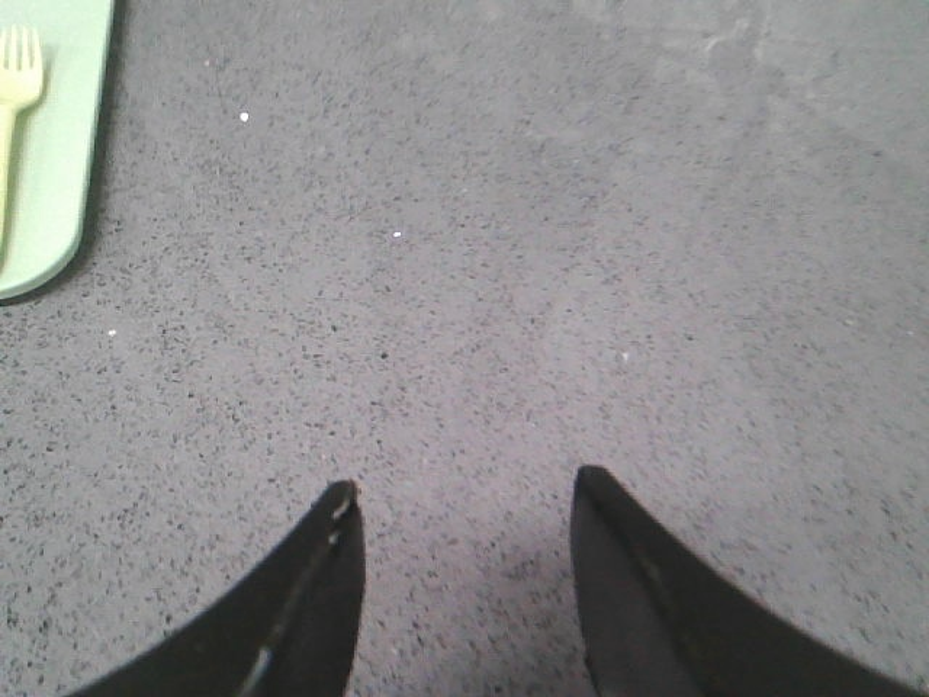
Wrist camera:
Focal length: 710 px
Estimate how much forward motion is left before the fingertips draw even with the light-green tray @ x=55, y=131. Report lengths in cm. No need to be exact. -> Around 28 cm
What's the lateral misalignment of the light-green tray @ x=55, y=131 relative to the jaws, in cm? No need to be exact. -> 21 cm to the left
